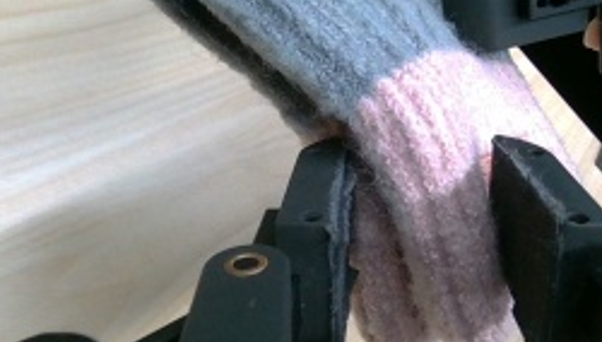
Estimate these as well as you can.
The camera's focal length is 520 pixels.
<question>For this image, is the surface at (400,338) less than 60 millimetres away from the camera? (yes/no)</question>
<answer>no</answer>
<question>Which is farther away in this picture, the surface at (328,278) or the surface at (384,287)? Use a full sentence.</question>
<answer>Between the surface at (328,278) and the surface at (384,287), the object deeper in the scene is the surface at (384,287).</answer>
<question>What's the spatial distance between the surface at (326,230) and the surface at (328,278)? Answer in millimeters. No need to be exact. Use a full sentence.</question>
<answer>The estimated distance from the surface at (328,278) to the surface at (326,230) is 7 millimetres.</answer>
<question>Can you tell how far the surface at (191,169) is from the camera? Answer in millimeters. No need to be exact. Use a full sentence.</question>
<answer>The surface at (191,169) has a depth from the camera of 252 millimetres.</answer>
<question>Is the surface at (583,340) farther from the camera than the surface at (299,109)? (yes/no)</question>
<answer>no</answer>
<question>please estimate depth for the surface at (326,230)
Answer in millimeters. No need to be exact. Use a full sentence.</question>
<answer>The surface at (326,230) appears at a camera distance of 72 millimetres.</answer>
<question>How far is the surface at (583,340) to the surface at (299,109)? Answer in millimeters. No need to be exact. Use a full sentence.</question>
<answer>distance from the surface at (583,340) to the surface at (299,109) is roughly 61 millimetres</answer>
